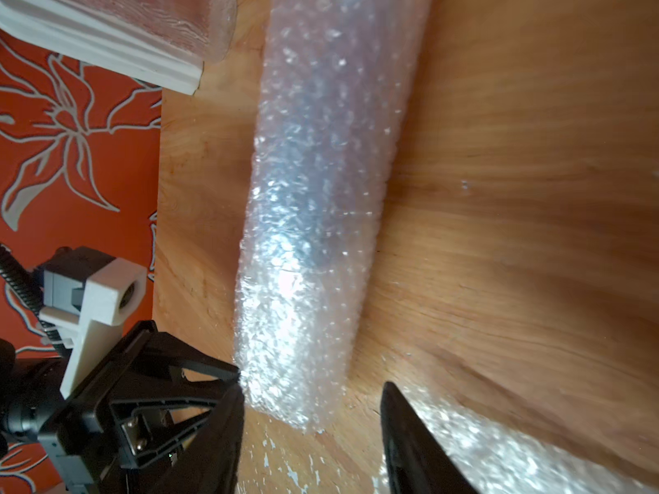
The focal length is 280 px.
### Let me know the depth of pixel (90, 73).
~51.3 cm

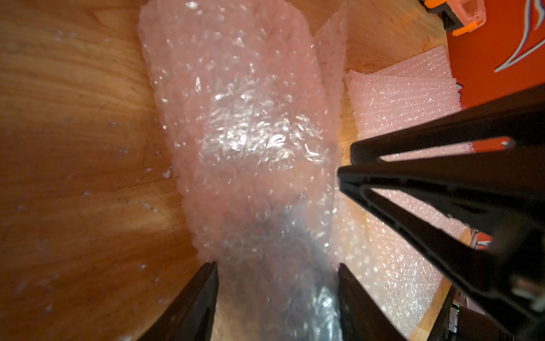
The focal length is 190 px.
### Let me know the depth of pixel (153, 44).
~9.4 cm

